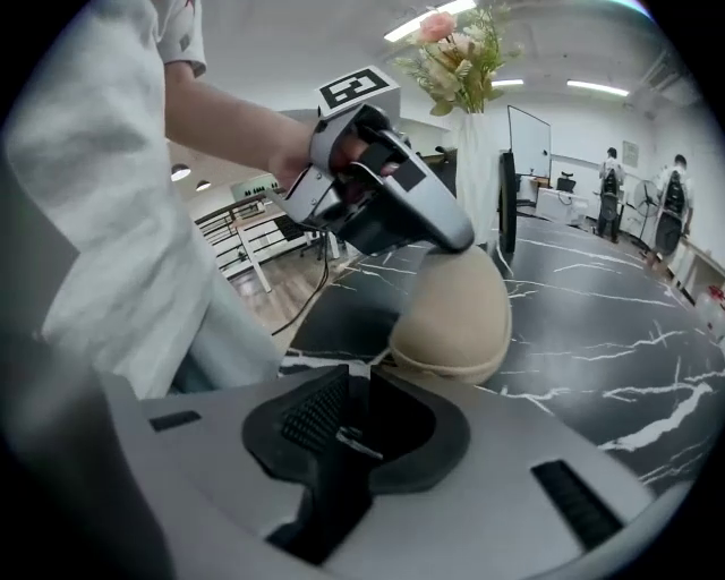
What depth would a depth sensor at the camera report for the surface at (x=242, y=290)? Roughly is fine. 191 cm
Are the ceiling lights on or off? On
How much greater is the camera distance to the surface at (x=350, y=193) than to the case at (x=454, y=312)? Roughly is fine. 6 cm
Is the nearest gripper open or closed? Mostly closed
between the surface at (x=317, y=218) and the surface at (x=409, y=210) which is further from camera the surface at (x=317, y=218)
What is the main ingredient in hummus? Chickpeas
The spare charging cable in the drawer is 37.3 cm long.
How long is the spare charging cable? 37.3 cm
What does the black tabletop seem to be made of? Marble or marble-look material
